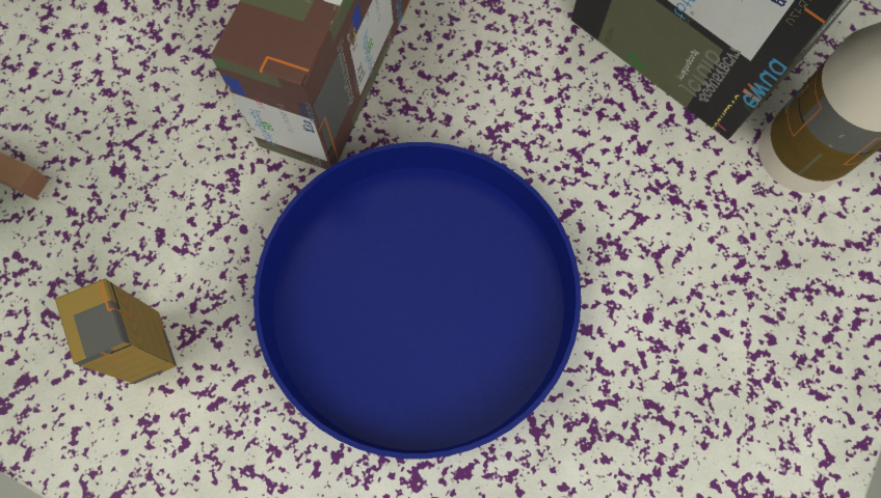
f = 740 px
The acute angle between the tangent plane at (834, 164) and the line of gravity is 0 degrees.
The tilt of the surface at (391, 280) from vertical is 90 degrees.
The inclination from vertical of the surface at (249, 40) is 90 degrees.
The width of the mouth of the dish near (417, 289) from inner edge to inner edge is 5.6 inches.
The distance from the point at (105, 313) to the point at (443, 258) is 5.9 inches.
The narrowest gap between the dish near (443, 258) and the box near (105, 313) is 1.7 inches.
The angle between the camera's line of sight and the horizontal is 72 degrees.
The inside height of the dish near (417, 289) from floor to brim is 0.8 inches.
